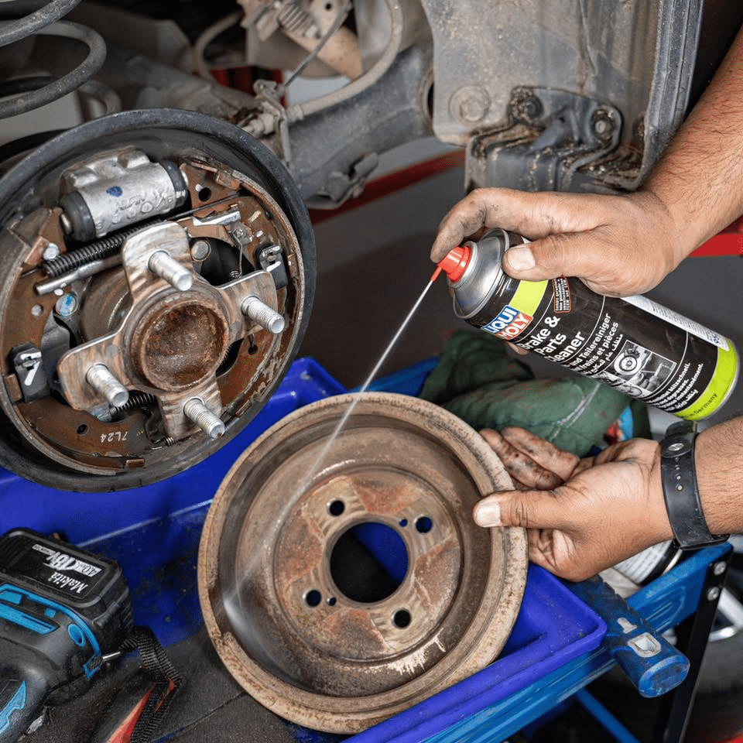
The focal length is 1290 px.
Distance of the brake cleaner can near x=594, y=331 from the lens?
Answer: I'd say 87.2 centimetres.
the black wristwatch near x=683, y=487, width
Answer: I'd estimate 2.2 centimetres.
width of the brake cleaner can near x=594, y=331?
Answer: 5.5 centimetres, roughly.
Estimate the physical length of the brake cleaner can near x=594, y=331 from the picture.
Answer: I'd guess 21.8 centimetres.
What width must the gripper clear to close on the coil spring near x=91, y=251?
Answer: About 1.0 centimetres across.
